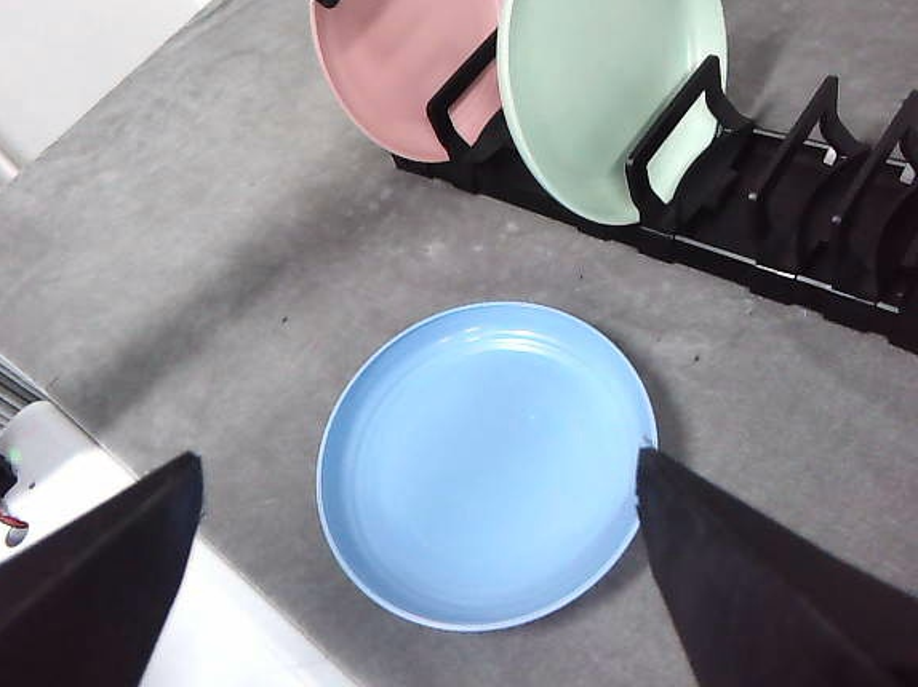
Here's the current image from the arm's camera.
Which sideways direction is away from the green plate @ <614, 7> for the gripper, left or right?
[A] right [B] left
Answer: [B] left
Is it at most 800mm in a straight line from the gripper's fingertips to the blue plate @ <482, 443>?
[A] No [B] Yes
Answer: [B] Yes
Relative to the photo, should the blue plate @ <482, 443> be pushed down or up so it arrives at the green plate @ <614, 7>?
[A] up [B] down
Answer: [A] up
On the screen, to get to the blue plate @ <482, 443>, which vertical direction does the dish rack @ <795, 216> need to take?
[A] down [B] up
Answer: [A] down
